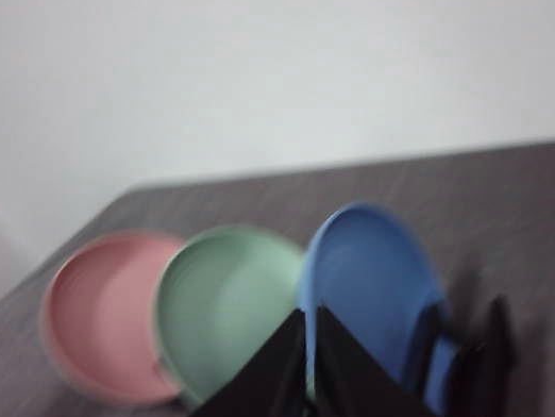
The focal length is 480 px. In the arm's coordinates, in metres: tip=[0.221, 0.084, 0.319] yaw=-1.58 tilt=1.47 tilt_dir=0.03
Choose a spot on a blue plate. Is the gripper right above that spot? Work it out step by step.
Blue plate: at (369, 273)
Spot straight below the gripper: below the image
Error right in the image ≈ -0.005 m
Error up in the image ≈ 0.234 m
Image right, in the arm's axes = (cos(yaw), sin(yaw)) = (cos(-1.58), sin(-1.58)) = (-0.009, -1.000)
Image up, in the arm's axes = (-sin(yaw), cos(yaw)) = (1.000, -0.009)
Move = error right × image right + error up × image up = -0.005 × (-0.009, -1.000) + 0.234 × (1.000, -0.009) = (0.234, 0.003) m
Target = tip + move = (0.221, 0.084) + (0.234, 0.003) = (0.455, 0.087) m
Distance to move = √(0.234² + 0.003²) = 0.234 m
Lined up (within 0.02 m)? 0.234 ≥ 0.02, so no
